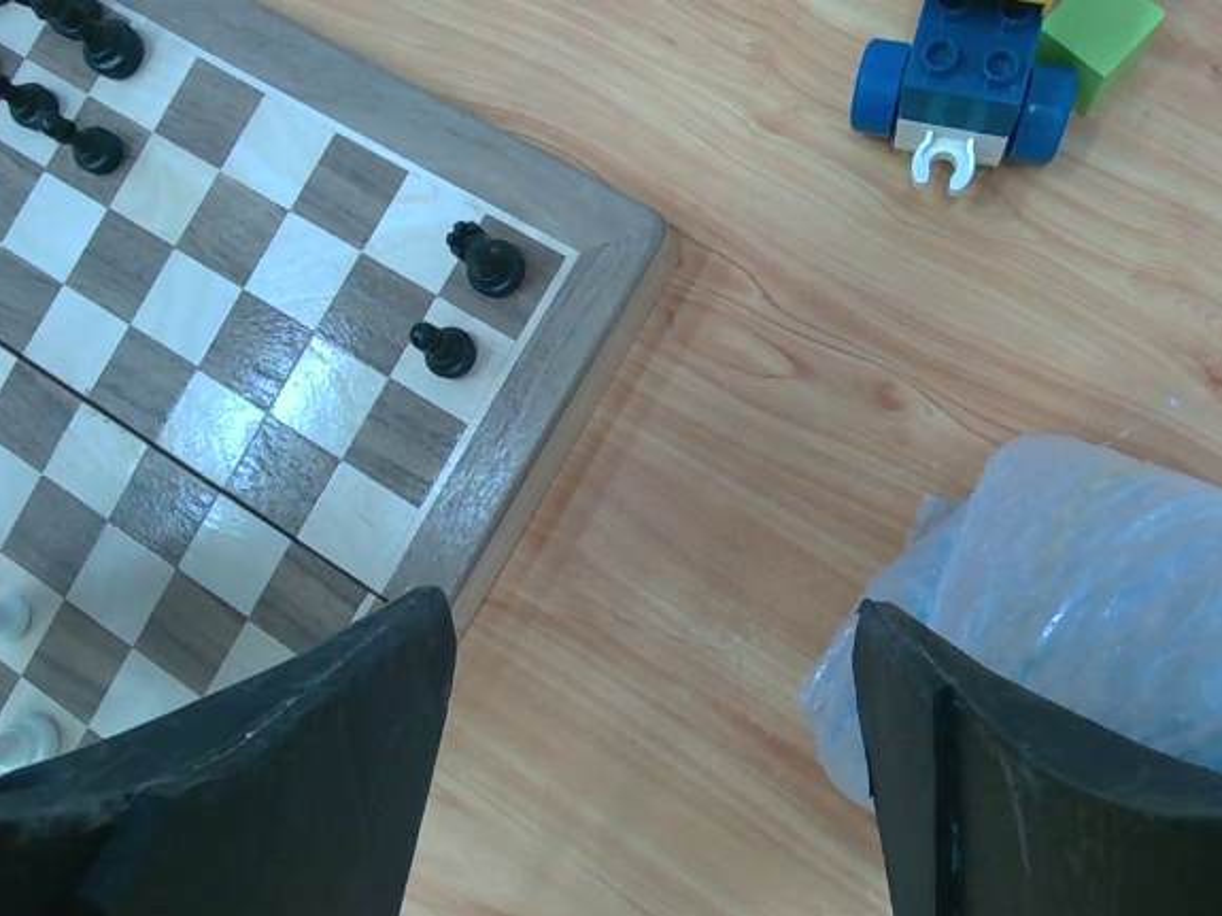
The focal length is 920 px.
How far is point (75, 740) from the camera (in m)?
0.292
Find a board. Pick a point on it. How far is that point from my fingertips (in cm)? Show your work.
Where the fingertips would meet: at (649, 615), depth ≈ 14.9 cm
Board: at (209, 285), depth ≈ 29.8 cm
Forward = object depth − fingertip depth = 29.8 − 14.9 = 14.9 cm
Right of the fingertips ≈ -15.1 cm
Down from the fingertips ≈ -9.0 cm
Straight-line distance = √(forward² + right² + down²) = √(14.9² + (-15.1)² + (-9.0)²) = 23.0 cm
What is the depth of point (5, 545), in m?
0.303
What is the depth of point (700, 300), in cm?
29.6
